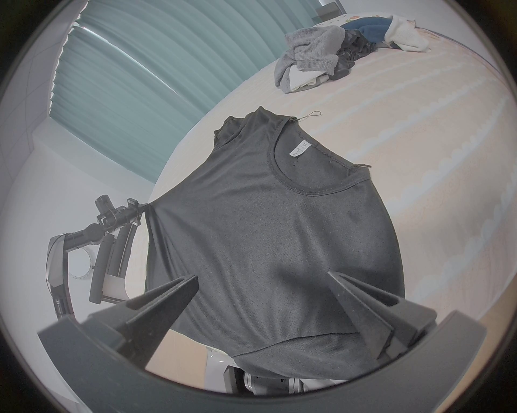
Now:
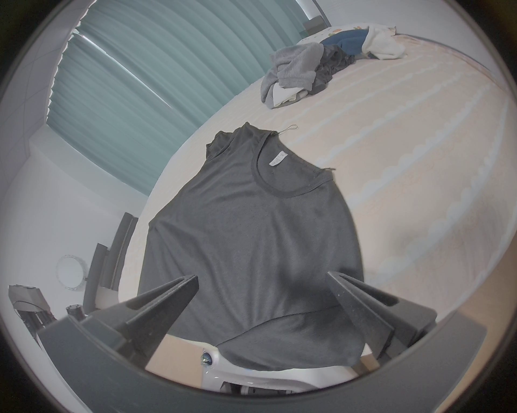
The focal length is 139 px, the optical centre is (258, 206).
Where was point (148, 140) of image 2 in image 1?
[154, 128]
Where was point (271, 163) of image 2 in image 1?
[291, 153]
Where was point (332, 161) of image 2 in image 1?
[366, 156]
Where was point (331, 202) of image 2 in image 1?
[367, 207]
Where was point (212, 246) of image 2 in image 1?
[222, 246]
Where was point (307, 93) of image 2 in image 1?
[328, 78]
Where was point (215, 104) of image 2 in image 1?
[224, 90]
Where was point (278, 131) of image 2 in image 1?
[297, 117]
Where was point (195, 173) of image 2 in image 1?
[202, 161]
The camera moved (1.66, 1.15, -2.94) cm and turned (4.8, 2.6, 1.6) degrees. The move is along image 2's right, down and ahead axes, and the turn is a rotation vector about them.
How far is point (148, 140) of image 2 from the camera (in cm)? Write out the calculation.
Match in image 1: (154, 128)
Lens distortion: too large to triangulate
Depth by eye ≈ 141.5 cm
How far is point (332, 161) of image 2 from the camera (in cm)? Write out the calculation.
Match in image 1: (366, 156)
Lens distortion: too large to triangulate
Depth by eye ≈ 16.7 cm
